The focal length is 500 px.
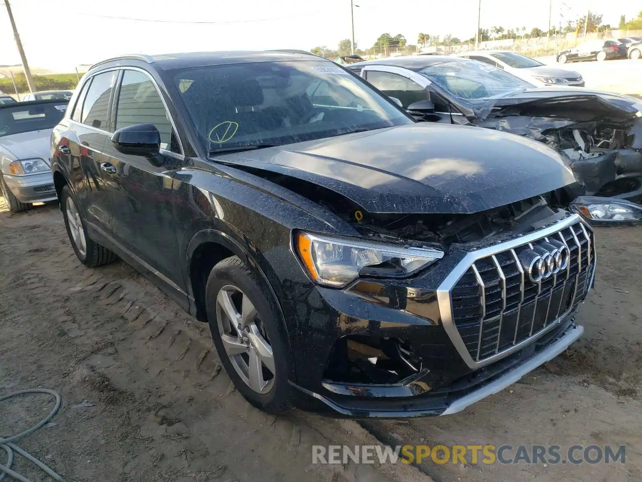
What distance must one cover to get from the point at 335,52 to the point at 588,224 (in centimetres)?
4404

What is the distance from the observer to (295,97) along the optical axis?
10.6ft

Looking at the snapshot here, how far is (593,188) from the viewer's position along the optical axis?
539 cm

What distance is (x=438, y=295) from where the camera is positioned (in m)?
1.89

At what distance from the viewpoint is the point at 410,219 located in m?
2.18

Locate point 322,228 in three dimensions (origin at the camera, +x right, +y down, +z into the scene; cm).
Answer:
(1, -5, 202)

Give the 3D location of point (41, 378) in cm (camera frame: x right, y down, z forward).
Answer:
(-181, 89, 321)

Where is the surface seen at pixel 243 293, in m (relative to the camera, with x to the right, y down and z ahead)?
(-0.37, 0.25, 2.34)

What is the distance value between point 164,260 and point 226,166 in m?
0.94

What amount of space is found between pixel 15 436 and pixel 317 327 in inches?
74.5

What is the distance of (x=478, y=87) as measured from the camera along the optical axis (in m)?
6.58

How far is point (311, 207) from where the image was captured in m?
2.12

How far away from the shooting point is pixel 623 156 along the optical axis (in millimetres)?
5305

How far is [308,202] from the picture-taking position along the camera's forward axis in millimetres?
2158

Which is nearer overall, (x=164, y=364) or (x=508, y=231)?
(x=508, y=231)

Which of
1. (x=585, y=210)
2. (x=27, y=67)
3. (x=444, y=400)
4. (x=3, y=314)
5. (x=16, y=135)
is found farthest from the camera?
(x=27, y=67)

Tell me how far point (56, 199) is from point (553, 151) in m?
7.54

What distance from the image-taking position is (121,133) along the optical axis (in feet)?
9.08

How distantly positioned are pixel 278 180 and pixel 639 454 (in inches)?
80.2

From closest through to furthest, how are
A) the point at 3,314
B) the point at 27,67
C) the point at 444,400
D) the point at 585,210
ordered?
the point at 444,400 → the point at 3,314 → the point at 585,210 → the point at 27,67

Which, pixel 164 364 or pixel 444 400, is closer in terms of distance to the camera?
pixel 444 400

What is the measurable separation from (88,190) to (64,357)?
143 cm

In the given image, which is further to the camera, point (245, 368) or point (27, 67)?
point (27, 67)
